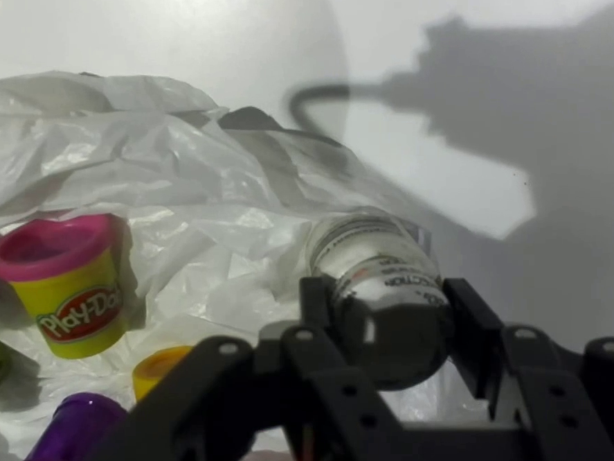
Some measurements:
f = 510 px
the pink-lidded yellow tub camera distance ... 21 centimetres
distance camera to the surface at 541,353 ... 12 centimetres
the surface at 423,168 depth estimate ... 22 centimetres
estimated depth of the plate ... Plate not visible
